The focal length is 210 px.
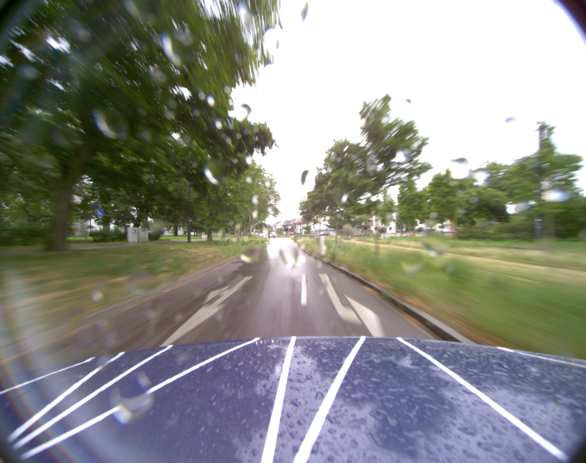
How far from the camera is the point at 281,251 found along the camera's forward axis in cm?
1771

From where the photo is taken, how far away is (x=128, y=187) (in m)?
12.0

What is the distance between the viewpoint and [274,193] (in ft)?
180

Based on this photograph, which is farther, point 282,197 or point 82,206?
point 282,197

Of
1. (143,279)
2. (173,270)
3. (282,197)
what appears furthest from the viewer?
(282,197)

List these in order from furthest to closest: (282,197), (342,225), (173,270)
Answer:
(342,225) > (282,197) > (173,270)

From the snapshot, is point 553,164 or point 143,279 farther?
point 553,164

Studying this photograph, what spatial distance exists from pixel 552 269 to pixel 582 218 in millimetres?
16427

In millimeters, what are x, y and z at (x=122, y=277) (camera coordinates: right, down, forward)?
(-5467, 1399, 6555)

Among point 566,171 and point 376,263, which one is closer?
point 376,263

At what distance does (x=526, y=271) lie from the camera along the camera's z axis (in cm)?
830

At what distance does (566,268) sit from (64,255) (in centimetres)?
1995

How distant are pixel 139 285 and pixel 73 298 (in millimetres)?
1616

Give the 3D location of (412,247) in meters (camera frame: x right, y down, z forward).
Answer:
(10.95, 1.27, 19.08)

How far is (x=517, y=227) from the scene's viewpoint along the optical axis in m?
22.6

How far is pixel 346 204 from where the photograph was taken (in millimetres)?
13785

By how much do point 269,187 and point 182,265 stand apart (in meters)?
44.8

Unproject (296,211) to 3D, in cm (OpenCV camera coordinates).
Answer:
(31, -320, 2897)

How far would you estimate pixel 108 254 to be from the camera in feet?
31.4

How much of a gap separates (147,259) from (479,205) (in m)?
36.8

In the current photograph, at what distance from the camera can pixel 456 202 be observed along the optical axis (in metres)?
15.6

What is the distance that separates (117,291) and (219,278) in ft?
10.1

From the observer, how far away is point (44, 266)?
658cm
